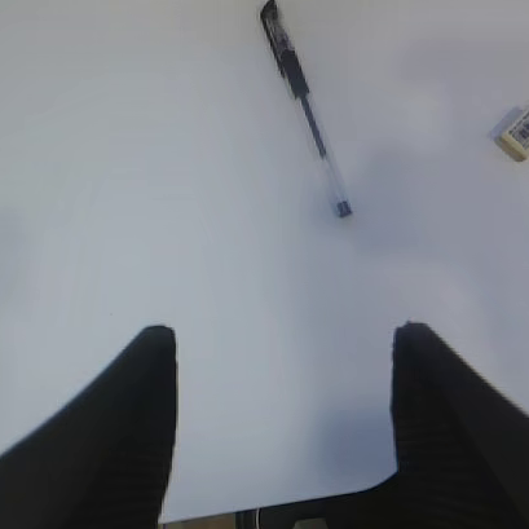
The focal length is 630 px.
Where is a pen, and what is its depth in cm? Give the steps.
Location: (278, 39)
Edges: (266, 4), (345, 216)
Size in pixels = √((345 - 266)² + (216 - 4)²) = 226 px
Actual size ≈ 15.0 cm
Distance = focal length · actual size / size in pixels = 630 · 15.0 / 226 = 41.8 cm
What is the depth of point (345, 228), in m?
0.398
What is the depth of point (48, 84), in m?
0.402
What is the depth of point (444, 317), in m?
0.391
